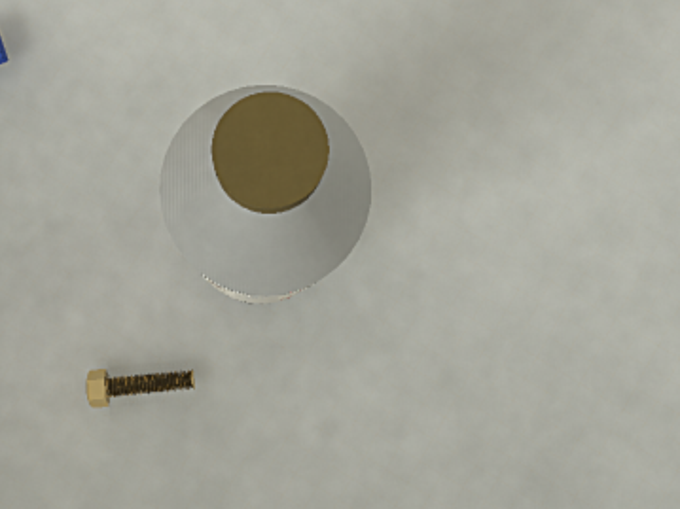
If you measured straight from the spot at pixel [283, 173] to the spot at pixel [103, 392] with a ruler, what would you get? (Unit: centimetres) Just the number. 23.2
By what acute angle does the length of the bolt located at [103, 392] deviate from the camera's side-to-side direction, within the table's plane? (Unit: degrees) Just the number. 6
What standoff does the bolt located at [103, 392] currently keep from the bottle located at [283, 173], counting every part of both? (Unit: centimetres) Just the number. 3.9
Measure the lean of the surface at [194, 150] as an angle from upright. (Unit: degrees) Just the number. 26
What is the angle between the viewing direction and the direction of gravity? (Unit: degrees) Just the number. 7
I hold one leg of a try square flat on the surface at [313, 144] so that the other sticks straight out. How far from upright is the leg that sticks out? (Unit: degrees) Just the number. 0
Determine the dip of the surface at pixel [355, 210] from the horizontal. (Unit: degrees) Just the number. 64
